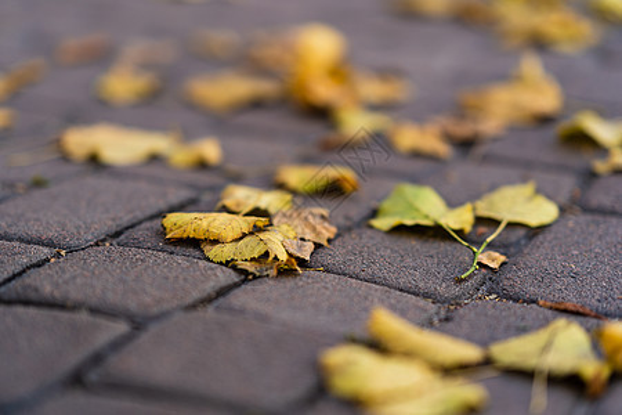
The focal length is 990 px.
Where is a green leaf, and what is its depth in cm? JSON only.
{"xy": [420, 209], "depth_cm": 70.1}
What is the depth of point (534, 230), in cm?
71.0
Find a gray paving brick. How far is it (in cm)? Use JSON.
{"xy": [322, 302], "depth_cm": 58.6}
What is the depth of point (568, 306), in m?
0.59
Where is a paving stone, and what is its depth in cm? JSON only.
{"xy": [219, 361], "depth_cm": 51.6}
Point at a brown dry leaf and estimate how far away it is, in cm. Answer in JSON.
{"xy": [422, 342], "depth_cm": 51.7}
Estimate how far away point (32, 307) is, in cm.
56.0
